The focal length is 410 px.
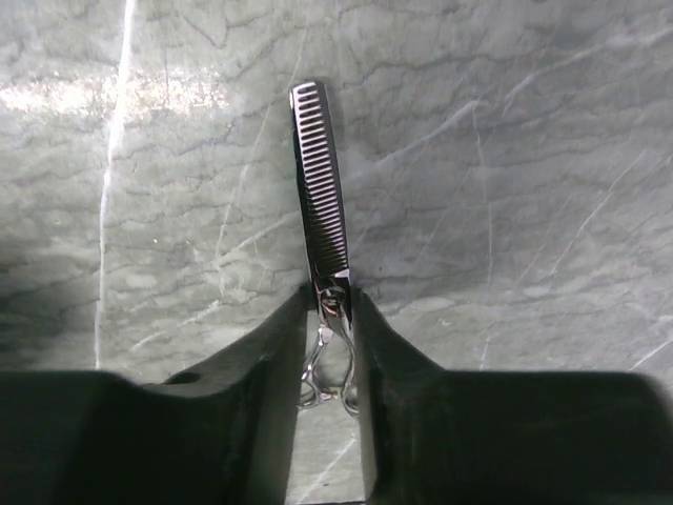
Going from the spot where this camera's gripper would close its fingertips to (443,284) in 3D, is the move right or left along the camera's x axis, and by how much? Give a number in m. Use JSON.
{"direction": "right", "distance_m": 0.041}

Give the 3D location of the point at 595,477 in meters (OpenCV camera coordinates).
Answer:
(0.017, 0.016, 0.028)

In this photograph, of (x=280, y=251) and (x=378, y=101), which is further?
(x=280, y=251)

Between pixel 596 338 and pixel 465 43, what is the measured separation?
14.2cm

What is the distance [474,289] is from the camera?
0.153 metres

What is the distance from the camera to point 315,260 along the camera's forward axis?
0.132 m

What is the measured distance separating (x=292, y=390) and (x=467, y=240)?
7.5 centimetres

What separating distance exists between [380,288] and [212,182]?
68 millimetres

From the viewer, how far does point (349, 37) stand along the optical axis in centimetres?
9.6

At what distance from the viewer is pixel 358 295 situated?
139mm

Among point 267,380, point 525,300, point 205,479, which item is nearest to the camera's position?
point 205,479

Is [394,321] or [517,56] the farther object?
[394,321]

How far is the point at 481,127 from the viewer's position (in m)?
0.113

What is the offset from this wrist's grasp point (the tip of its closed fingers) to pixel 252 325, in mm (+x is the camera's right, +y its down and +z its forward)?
(-30, 10, 8)

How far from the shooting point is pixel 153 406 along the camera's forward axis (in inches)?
1.45

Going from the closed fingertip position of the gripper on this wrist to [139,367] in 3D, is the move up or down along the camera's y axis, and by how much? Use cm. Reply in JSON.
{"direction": "down", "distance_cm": 3.0}

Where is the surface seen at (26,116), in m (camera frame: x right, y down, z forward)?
(-0.080, -0.034, 0.103)

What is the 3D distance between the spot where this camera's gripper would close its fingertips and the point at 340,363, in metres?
0.039

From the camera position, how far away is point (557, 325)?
0.170 meters

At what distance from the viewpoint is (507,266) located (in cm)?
14.7

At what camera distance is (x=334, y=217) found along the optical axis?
12.3cm

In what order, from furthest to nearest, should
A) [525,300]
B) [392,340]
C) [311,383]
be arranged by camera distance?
[311,383] → [525,300] → [392,340]

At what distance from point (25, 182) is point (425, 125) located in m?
0.112

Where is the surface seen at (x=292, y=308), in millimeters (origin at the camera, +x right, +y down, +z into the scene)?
(-16, 18, 124)

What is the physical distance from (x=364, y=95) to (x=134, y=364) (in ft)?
0.459

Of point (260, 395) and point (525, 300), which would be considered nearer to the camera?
point (260, 395)

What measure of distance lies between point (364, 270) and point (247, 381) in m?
0.077
